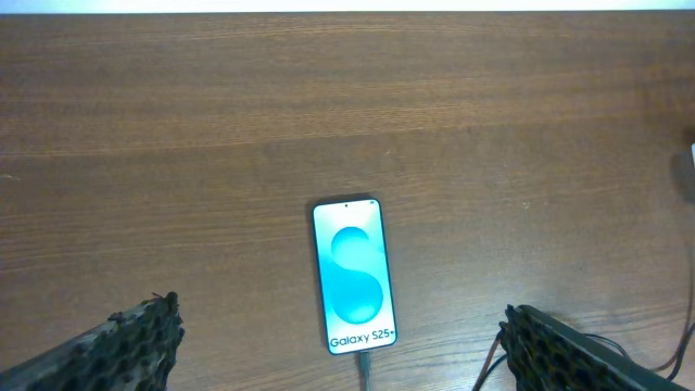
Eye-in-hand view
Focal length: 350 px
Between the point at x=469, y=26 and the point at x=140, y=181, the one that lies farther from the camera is the point at x=469, y=26.
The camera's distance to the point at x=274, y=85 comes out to 39cm.
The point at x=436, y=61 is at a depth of 43cm.
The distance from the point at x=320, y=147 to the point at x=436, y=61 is 18cm.
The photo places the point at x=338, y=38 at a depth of 41cm.
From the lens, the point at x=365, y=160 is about 40cm away.
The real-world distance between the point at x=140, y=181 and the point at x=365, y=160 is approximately 24cm.
